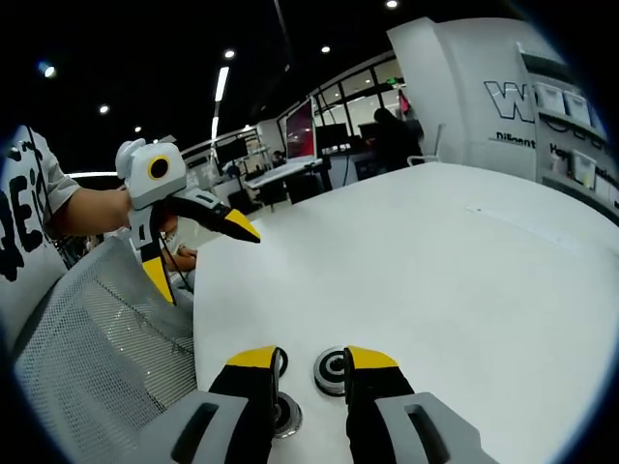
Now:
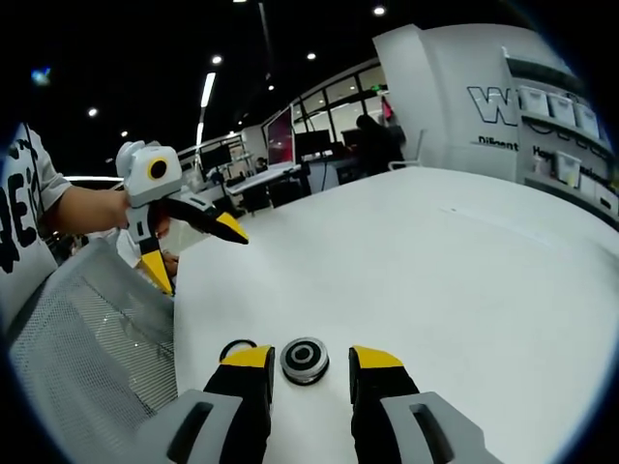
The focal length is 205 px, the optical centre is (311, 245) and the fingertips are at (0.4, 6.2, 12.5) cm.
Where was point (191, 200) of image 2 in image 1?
[198, 197]
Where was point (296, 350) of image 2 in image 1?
[331, 360]
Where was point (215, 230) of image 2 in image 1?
[224, 229]
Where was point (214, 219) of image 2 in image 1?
[222, 217]
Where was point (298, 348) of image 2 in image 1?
[333, 358]
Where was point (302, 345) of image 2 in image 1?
[337, 355]
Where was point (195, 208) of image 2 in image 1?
[202, 205]
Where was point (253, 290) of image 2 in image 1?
[273, 291]
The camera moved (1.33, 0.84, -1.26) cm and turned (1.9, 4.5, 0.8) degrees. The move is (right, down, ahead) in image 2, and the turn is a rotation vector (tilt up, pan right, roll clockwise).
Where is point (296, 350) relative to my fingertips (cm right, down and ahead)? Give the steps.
In image 1: (331, 360)
Lens distortion: too large to triangulate
Estimated depth ≈ 16.1 cm
Right of the camera ≈ -1.3 cm
Down from the camera ≈ 9.1 cm
Offset = (right, down, depth) − fingertips = (-1.3, 9.1, 16.1) − (0.4, 6.2, 12.5) = (-1.7, 2.9, 3.6) cm
Would the fingertips close on that exact spot? no
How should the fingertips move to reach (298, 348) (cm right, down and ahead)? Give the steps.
In image 1: (333, 358)
Lens distortion: too large to triangulate
Estimated depth ≈ 16.3 cm
Right of the camera ≈ -1.2 cm
Down from the camera ≈ 9.0 cm
Offset = (right, down, depth) − fingertips = (-1.2, 9.0, 16.3) − (0.4, 6.2, 12.5) = (-1.6, 2.8, 3.8) cm
Would the fingertips close on that exact spot? no
